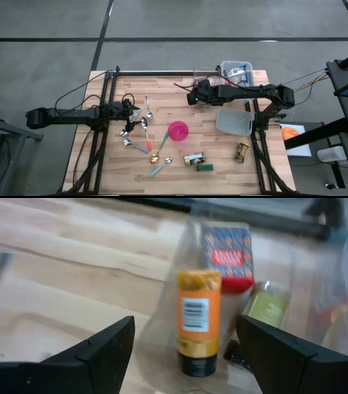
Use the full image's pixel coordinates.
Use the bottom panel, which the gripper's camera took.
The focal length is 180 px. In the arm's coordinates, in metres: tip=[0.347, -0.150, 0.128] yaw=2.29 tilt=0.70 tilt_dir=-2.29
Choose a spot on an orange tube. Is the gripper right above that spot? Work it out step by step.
Orange tube: pixel (198, 321)
Where the gripper would land: (191, 338)
Offset right in the picture: about 0.007 m
Offset up in the picture: about 0.016 m
Picture right, in the arm's axes = (cos(yaw), sin(yaw)) = (cos(2.29), sin(2.29)) = (-0.659, 0.752)
Picture up, in the arm's axes = (-sin(yaw), cos(yaw)) = (-0.752, -0.659)
Move = offset right * picture right + offset up * picture up = 0.007 * (-0.659, 0.752) + 0.016 * (-0.752, -0.659) = (-0.017, -0.005) m
Goal = tip + move = (0.347, -0.150) + (-0.017, -0.005) = (0.330, -0.155) m
Length of the move = sqrt((-0.017)^2 + (-0.005)^2) = 0.018 m
Lined up (within 0.02 m)? 0.018 < 0.02, so yes
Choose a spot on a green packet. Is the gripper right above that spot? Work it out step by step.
Green packet: pixel (265, 307)
Where the gripper would land: (191, 338)
Offset right in the picture: about 0.087 m
Offset up in the picture: about 0.036 m
Picture right, in the arm's axes = (cos(yaw), sin(yaw)) = (cos(2.29), sin(2.29)) = (-0.659, 0.752)
Picture up, in the arm's axes = (-sin(yaw), cos(yaw)) = (-0.752, -0.659)
Move = offset right * picture right + offset up * picture up = 0.087 * (-0.659, 0.752) + 0.036 * (-0.752, -0.659) = (-0.084, 0.042) m
Goal = tip + move = (0.347, -0.150) + (-0.084, 0.042) = (0.263, -0.108) m
Length of the move = sqrt((-0.084)^2 + 0.042^2) = 0.094 m
Lined up (within 0.02 m)? 0.094 >= 0.02, so no
